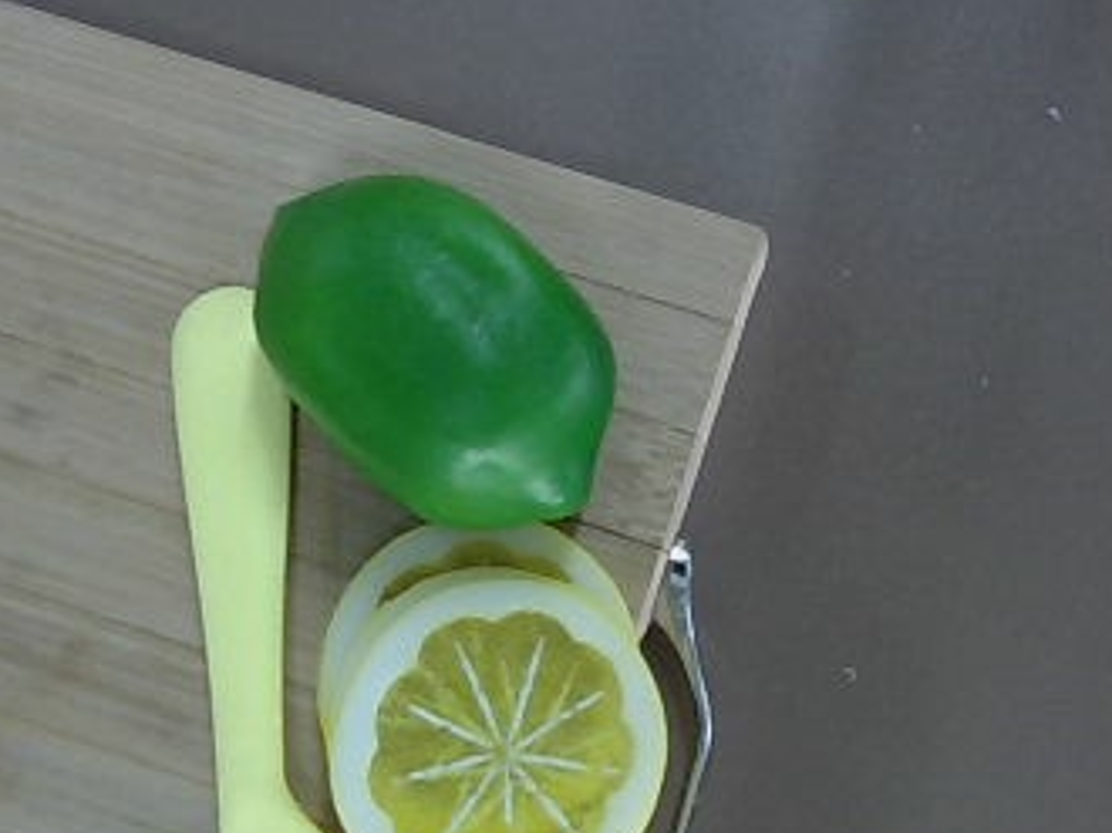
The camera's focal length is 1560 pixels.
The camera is 30.4 centimetres above the table.
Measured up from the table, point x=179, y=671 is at 1.6 centimetres.
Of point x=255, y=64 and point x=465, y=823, point x=255, y=64 is lower.
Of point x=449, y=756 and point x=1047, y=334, point x=1047, y=334 is lower.
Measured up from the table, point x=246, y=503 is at 2.3 centimetres.
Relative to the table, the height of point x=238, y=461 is 2.3 centimetres.
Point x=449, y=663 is 3.2 centimetres above the table.
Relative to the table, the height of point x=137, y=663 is 1.6 centimetres.
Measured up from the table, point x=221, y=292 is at 2.2 centimetres.
